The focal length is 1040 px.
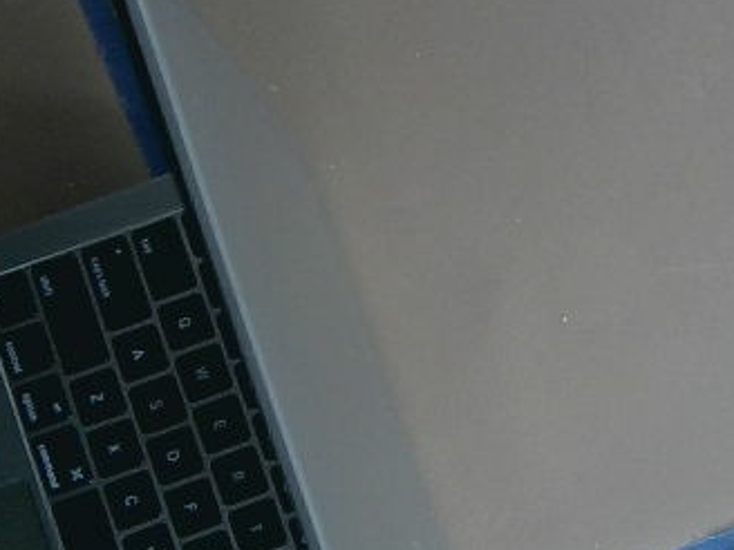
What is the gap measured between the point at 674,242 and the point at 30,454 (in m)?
0.24

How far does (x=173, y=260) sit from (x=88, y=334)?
39 mm

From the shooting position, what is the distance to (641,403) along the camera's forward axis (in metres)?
0.37

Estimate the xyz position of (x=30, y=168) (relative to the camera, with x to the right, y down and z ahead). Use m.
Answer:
(-0.123, -0.039, 0.390)

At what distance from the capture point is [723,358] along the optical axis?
37.2 cm

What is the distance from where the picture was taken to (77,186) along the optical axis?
389 mm

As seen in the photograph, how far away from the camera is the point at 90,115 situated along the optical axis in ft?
1.28

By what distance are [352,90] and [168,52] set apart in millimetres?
218

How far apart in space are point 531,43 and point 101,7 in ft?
0.53

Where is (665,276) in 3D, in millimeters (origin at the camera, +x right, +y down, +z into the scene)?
(109, 0, 375)

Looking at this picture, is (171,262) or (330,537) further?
(171,262)

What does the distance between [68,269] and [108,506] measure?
0.278ft

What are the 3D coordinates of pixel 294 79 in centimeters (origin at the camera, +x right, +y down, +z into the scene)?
(-2.7, -7.3, 38.7)

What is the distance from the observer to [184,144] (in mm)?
160

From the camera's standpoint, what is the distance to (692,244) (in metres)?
0.38

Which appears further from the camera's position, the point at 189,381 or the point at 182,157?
the point at 189,381

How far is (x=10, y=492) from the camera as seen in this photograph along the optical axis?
1.235 ft

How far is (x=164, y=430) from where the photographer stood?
1.226ft

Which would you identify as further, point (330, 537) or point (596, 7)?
point (596, 7)

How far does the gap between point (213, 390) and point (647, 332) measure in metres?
0.16

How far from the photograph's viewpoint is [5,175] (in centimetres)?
39.1
